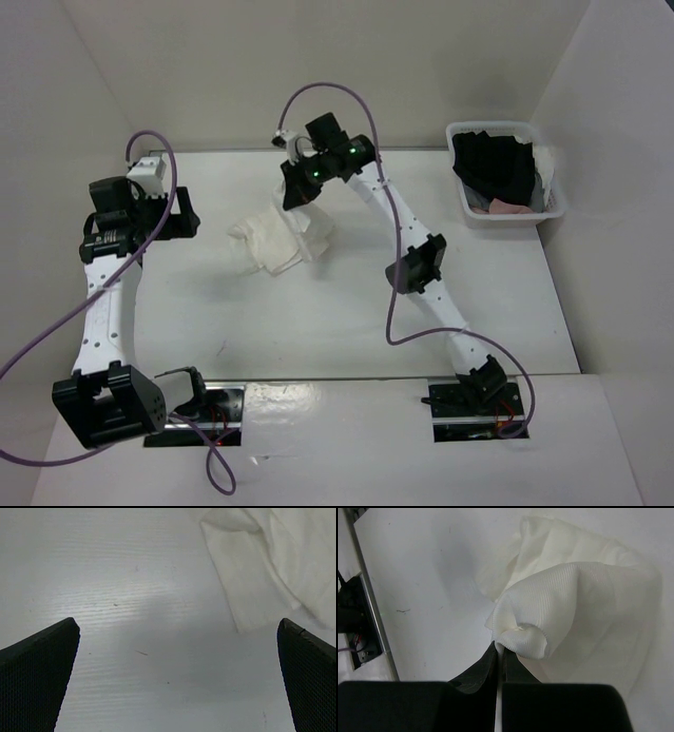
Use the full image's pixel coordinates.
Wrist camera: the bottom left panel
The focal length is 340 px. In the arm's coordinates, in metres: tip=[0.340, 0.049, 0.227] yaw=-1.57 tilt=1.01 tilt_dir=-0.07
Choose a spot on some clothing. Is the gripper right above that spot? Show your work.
Clothing: pixel (320, 547)
Where the gripper would land: (163, 626)
Offset right in the image ≈ 0.176 m
Offset up in the image ≈ 0.090 m
Image right, in the arm's axes = (cos(yaw), sin(yaw)) = (cos(-1.57), sin(-1.57)) = (0.001, -1.000)
Image up, in the arm's axes = (-sin(yaw), cos(yaw)) = (1.000, 0.001)
Move = offset right × image right + offset up × image up = 0.176 × (0.001, -1.000) + 0.090 × (1.000, 0.001) = (0.090, -0.176) m
Target = tip + move = (0.340, 0.049) + (0.090, -0.176) = (0.430, -0.127) m
Distance to move = √(0.090² + (-0.176)²) = 0.198 m
Lined up (within 0.02 m)? 0.198 ≥ 0.02, so no
